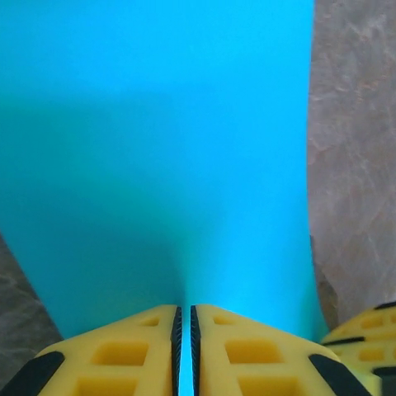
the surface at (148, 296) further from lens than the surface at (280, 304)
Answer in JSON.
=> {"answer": false}
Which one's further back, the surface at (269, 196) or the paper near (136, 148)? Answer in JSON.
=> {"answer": "surface at (269, 196)"}
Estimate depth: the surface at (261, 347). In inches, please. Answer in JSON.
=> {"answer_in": 2.8}
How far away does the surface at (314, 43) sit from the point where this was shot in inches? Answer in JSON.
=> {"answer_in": 5.5}
